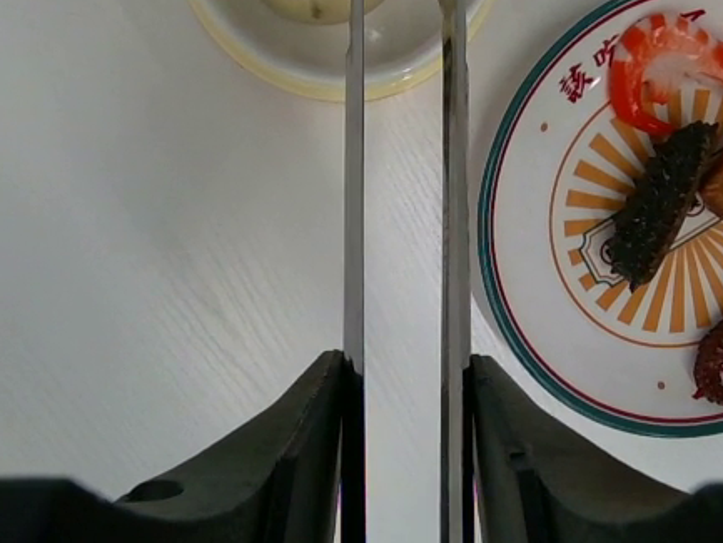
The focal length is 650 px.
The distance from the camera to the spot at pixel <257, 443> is 0.093 m.
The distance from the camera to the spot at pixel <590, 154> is 0.279 m.
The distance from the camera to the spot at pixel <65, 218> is 0.284 m.
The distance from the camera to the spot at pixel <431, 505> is 0.313 m.
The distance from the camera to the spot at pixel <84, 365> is 0.295 m.
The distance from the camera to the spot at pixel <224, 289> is 0.291 m.
